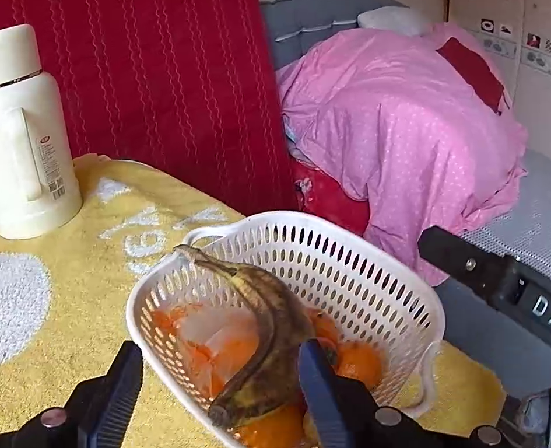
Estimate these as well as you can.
<question>With pixel (24, 338) as zero, what's the depth of pixel (488, 175)? Reply in plain English.</question>
<answer>82.7 cm more distance.</answer>
<question>What is the distance between the camera and pixel (176, 175)? Reply in plain English.</question>
<answer>101.1 cm.</answer>
<question>camera to pixel (393, 17) distance pls
Reply in plain English.</question>
<answer>Looks like 170.8 cm.</answer>
<question>distance from camera to pixel (486, 97)? Reply in plain English.</question>
<answer>Roughly 144.8 cm.</answer>
